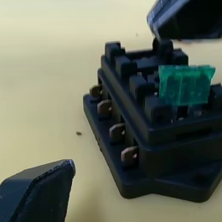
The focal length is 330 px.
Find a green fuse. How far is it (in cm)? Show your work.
Location: (187, 83)
Edges: (158, 85), (210, 86)
Size in pixels = √((210 − 158)² + (86 − 85)²) = 52 px
Actual size ≈ 1.8 cm
Distance from the camera = focal length × actual size ÷ size in pixels = 330 × 1.8 ÷ 52 = 11.4 cm
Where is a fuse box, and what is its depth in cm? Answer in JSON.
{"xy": [164, 132], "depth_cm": 10.9}
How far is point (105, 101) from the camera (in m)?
0.141
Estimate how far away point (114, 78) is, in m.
0.133
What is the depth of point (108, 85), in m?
0.140
